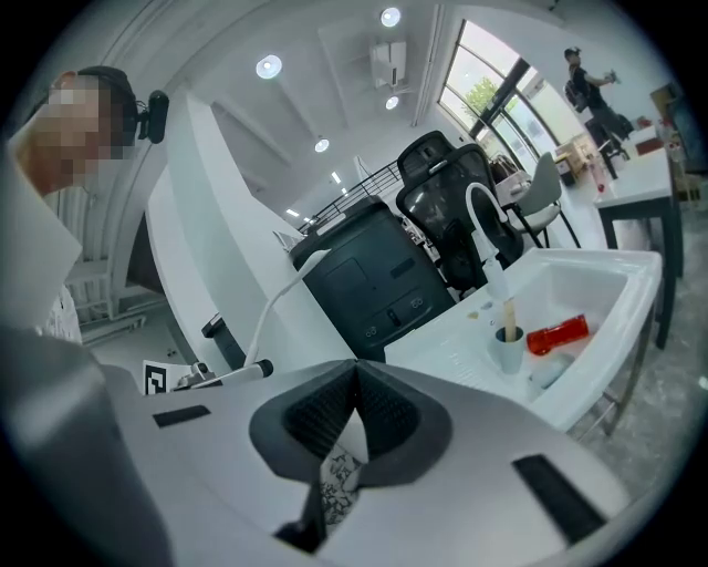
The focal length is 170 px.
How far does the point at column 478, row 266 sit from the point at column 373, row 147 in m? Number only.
6.17
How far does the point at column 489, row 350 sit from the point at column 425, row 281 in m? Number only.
0.37
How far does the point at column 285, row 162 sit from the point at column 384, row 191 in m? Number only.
3.51
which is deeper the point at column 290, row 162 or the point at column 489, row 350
point at column 290, row 162
